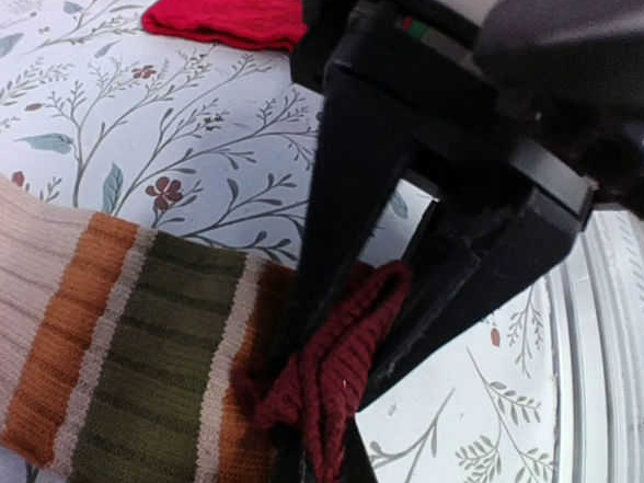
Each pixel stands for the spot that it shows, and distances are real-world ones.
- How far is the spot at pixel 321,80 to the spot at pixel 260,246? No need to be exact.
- 7 cm
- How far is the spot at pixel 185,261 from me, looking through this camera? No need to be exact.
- 11 cm
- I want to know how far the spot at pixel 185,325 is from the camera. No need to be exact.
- 10 cm
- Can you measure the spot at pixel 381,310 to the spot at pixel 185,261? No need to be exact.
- 6 cm
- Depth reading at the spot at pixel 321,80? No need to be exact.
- 8 cm
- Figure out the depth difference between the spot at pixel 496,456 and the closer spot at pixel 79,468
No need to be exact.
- 4 cm
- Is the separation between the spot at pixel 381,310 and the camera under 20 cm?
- yes
